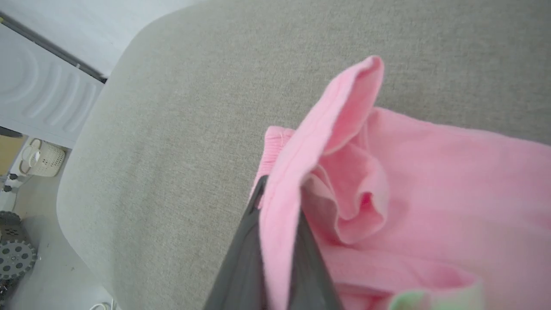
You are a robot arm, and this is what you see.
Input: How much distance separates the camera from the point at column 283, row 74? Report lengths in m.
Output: 0.194 m.
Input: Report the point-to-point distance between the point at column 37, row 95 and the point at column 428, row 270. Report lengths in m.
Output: approx 1.725 m
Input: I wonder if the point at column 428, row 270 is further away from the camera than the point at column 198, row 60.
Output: No
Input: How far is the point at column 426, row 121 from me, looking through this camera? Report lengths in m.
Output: Somewhere near 0.127 m.
